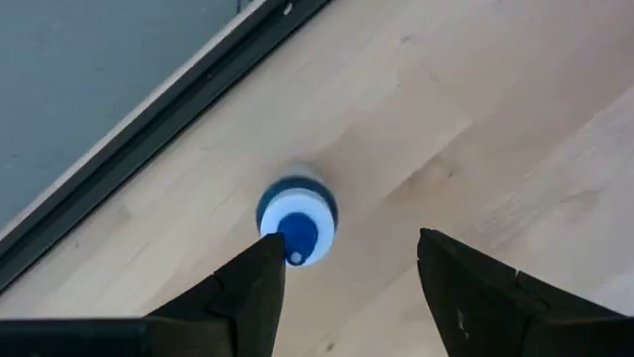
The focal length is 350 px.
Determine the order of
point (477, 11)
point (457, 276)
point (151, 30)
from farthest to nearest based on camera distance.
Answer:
1. point (151, 30)
2. point (477, 11)
3. point (457, 276)

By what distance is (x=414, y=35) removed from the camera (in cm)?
20.9

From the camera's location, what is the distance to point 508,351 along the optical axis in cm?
6.3

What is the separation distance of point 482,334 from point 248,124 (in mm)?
173

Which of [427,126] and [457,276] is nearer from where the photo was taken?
[457,276]

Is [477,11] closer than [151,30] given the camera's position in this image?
Yes

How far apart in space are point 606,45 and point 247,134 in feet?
0.740

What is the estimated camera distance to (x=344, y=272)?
22.2 cm

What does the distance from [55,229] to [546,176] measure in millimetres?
304

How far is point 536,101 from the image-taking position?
0.214m

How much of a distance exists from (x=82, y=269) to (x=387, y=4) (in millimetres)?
249

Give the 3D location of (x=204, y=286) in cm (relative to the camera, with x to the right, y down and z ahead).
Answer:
(-2.3, 2.2, 6.9)

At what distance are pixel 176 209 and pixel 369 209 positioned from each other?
12.0cm

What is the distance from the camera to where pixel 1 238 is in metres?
0.207

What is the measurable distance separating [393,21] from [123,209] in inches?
7.92

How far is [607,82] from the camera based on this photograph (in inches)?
8.38

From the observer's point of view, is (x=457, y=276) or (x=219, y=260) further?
(x=219, y=260)

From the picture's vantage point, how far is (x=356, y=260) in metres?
0.221

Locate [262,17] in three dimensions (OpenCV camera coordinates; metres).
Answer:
(-0.030, -0.089, 0.193)

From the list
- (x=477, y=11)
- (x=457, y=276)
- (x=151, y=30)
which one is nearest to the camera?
(x=457, y=276)

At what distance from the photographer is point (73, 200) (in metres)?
0.207

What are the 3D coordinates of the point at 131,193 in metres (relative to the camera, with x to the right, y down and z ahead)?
(-0.115, 0.009, 0.215)

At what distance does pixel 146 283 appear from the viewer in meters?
0.220
